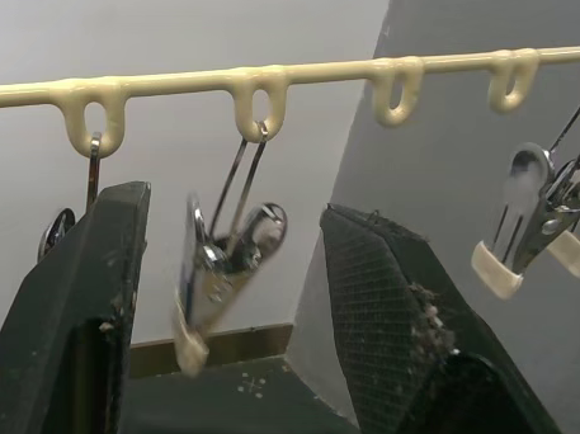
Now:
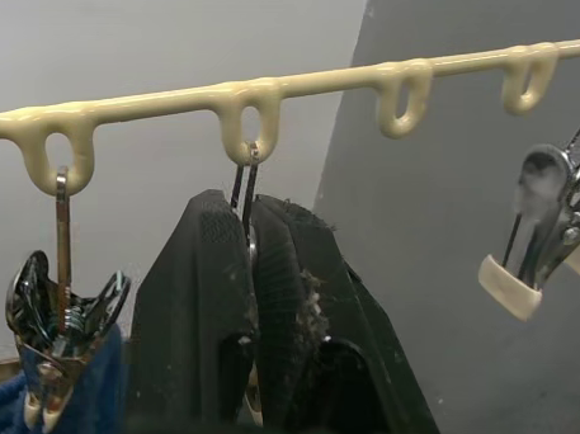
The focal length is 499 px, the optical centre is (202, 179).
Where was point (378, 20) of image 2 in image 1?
[397, 33]
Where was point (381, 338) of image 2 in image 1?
on the gripper
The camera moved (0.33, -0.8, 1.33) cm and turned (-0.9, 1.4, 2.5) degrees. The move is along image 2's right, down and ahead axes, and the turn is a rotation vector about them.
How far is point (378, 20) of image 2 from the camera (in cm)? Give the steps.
In image 1: (397, 33)
Lens distortion: small
Without the rotation = (397, 33) rotated by (0.9, -1.4, -2.5) degrees = (377, 18)
Disparity in y = 18 - 20 = -2 px, too small to triangulate
Depth ~ 86.6 cm
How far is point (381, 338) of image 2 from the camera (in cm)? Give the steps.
In image 1: it moves with the camera, so can't triangulate
Depth ~ 6.7 cm
